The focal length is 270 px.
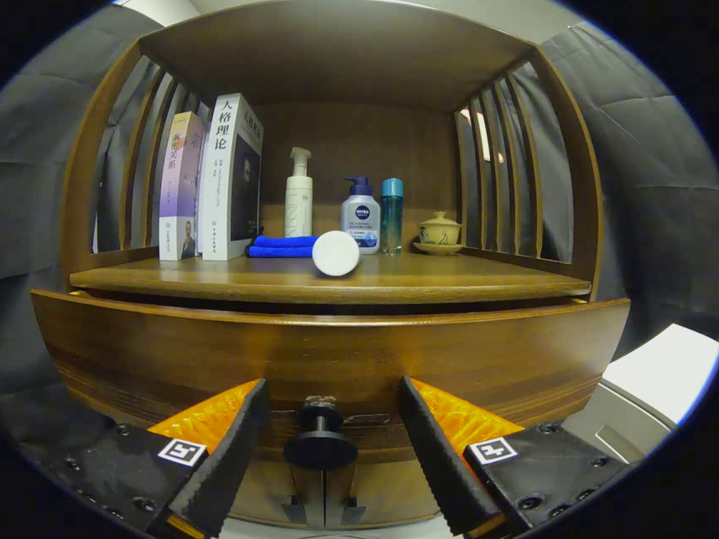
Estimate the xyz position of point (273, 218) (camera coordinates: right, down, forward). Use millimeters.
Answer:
(-162, -112, 494)

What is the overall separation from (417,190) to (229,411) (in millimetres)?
526

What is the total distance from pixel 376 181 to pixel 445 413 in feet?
1.61

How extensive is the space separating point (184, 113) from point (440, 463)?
45.5 centimetres

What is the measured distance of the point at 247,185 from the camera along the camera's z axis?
1.219 ft

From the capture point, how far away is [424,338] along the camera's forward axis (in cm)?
14.4

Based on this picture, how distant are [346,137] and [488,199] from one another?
0.30 meters

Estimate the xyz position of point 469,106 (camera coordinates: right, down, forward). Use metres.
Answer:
(0.226, -0.371, 0.420)

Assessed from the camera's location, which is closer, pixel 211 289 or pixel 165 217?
pixel 211 289

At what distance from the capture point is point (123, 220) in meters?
0.24

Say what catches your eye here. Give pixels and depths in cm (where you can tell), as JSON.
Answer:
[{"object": "little yellow cup", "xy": [439, 231], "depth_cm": 43.9}, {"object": "flat wooden countertop", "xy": [466, 281]}, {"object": "white round lid", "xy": [335, 253], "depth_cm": 21.0}, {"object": "folded blue cloth", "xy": [282, 243], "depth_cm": 35.3}, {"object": "small round black knob", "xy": [320, 447]}]

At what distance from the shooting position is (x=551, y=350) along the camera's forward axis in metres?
0.16

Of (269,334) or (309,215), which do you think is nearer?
(269,334)

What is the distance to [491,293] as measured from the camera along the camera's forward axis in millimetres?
186

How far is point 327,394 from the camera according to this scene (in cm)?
14.2

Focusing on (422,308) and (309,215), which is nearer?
(422,308)

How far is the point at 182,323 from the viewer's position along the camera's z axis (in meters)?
0.13

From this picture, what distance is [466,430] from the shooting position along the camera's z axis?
0.09 metres
